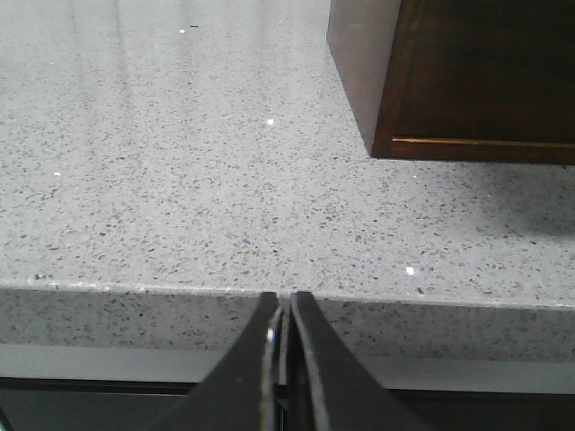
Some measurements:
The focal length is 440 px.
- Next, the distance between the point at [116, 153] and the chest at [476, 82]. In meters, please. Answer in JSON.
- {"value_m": 0.219}
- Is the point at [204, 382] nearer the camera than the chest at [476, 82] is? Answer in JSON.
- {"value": true}
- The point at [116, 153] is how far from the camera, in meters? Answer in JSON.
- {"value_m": 0.276}
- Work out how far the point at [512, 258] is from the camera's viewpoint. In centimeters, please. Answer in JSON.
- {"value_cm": 21.2}
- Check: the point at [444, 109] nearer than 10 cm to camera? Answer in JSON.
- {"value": false}
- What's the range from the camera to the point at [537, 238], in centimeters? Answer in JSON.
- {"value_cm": 22.5}
